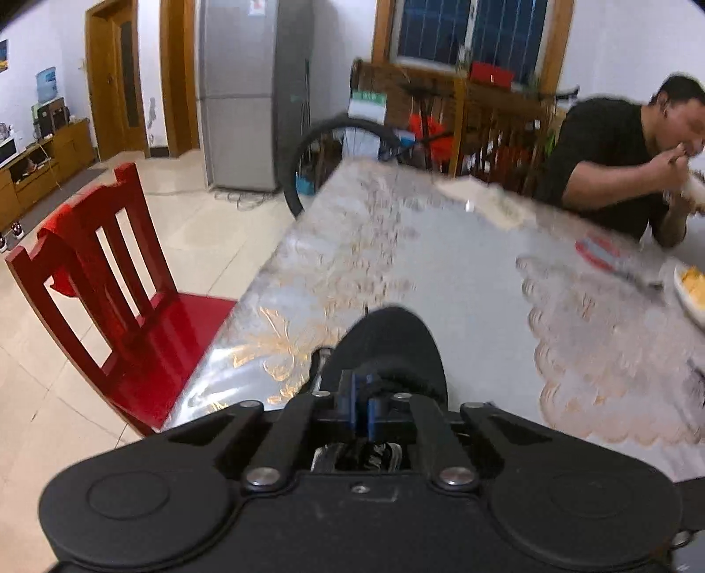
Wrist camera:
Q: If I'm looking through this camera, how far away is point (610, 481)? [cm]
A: 4.5 cm
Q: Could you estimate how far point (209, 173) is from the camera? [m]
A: 1.882 m
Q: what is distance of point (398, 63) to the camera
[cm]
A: 179.7 cm
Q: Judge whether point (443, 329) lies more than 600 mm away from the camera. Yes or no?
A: No
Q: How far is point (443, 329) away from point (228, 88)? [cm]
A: 188.4 cm
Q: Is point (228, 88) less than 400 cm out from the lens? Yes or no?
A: Yes
